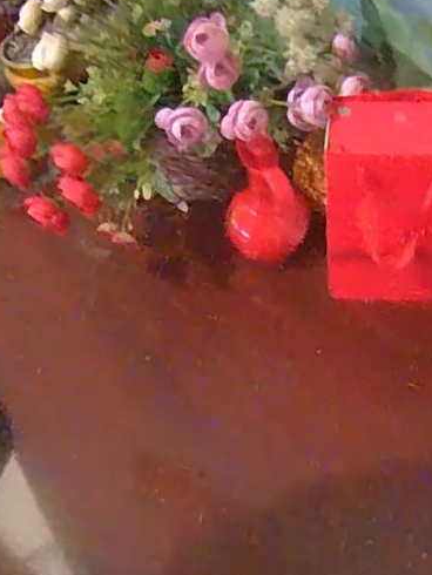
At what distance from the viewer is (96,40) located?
2.771ft

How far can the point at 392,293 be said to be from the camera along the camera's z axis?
2.700 feet

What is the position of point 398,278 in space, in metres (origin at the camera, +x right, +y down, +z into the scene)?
(0.220, -0.010, 0.794)

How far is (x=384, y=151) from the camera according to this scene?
65.2 centimetres

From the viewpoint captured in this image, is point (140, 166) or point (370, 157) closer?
point (370, 157)

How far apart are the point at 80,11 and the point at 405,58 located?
1.388 ft

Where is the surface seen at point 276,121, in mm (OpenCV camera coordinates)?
(72, -201, 786)

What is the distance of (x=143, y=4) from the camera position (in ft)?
2.662

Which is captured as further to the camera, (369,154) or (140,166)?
(140,166)

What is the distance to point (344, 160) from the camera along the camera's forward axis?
0.669 m

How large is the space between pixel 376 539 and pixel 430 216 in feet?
1.212

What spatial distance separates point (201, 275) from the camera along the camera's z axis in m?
0.943

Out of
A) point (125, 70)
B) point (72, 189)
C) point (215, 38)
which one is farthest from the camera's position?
point (125, 70)

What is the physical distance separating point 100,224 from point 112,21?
0.927 ft

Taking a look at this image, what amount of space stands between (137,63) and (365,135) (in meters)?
0.346

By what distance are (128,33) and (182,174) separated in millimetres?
208

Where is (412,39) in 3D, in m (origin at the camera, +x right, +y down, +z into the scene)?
(0.234, -0.295, 0.738)

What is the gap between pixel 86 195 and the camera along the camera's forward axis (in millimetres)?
761

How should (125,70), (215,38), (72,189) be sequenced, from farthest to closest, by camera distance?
(125,70) > (72,189) > (215,38)

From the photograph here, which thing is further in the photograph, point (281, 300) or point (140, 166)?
point (281, 300)

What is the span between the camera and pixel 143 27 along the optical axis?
2.714ft

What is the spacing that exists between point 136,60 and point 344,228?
35.9 centimetres

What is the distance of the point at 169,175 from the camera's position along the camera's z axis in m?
0.949
